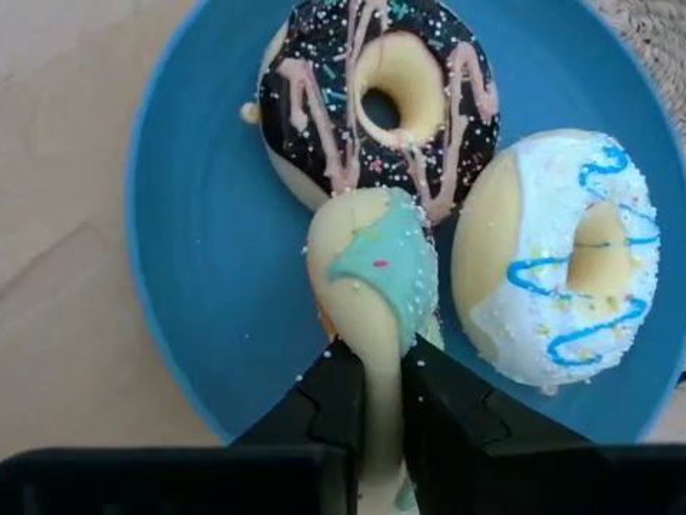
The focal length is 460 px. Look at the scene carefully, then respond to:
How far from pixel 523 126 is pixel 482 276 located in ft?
0.28

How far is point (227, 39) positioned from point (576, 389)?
162 mm

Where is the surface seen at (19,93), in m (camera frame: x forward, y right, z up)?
(0.140, -0.101, 0.051)

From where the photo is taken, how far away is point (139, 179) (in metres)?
0.12

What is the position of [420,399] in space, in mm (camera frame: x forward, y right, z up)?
(80, 13, -24)

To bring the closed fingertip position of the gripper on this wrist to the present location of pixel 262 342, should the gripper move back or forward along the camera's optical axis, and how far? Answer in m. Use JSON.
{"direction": "forward", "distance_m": 0.029}

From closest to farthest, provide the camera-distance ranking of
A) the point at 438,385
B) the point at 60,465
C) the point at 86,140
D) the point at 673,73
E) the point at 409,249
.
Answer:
the point at 60,465, the point at 438,385, the point at 409,249, the point at 86,140, the point at 673,73

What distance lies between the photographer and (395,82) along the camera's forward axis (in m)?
0.15

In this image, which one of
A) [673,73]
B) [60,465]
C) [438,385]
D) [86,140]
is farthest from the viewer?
[673,73]

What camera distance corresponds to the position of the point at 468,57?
15.1cm

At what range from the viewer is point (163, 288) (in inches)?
4.81

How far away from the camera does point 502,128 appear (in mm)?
185

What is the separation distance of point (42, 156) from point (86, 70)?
0.109ft

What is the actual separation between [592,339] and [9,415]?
17.1 cm

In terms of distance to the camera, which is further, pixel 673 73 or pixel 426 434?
pixel 673 73

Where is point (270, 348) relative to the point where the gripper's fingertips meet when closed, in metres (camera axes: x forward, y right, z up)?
(0.030, -0.029, -0.007)

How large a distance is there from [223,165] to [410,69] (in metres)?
0.07

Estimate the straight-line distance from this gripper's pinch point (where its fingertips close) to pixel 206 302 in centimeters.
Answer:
5.1

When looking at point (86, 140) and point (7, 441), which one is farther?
point (86, 140)

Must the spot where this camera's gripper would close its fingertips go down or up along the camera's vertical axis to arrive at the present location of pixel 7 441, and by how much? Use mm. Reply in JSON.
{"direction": "down", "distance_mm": 29}

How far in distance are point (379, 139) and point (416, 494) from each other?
9.5 centimetres

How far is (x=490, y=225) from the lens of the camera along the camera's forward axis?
0.437 ft

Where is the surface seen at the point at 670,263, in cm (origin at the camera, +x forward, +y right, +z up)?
(17.3, 12.1, -0.2)

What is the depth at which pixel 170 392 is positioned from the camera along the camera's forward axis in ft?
0.45

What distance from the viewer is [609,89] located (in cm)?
18.0

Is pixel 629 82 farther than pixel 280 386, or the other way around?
pixel 629 82

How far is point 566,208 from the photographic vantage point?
0.444ft
